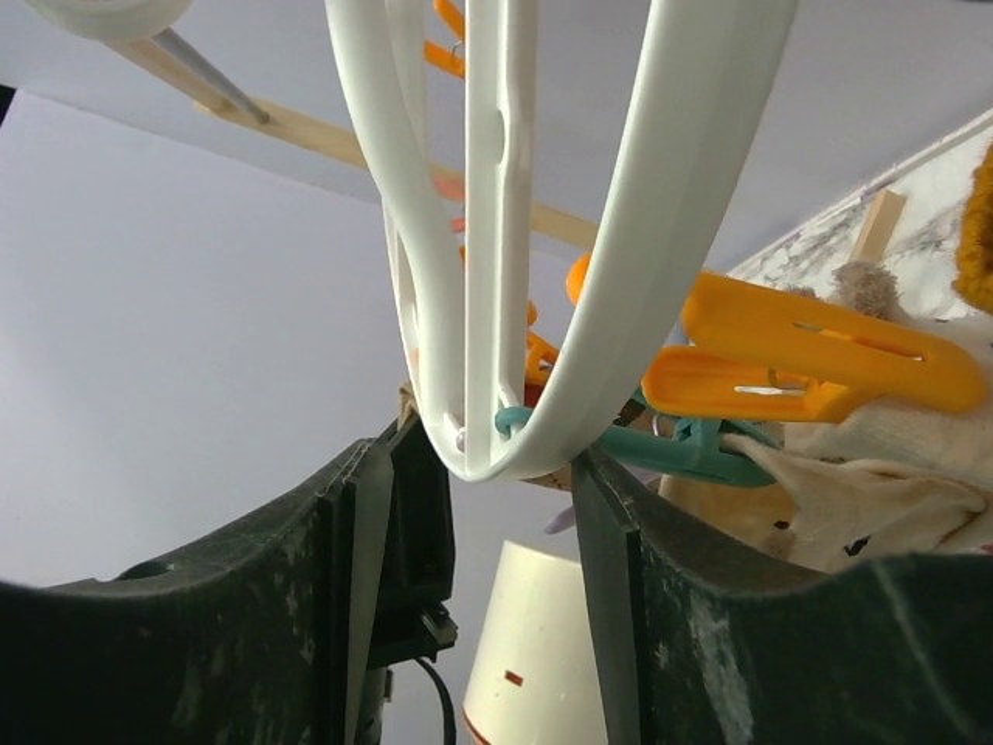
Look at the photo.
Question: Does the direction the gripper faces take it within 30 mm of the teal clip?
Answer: no

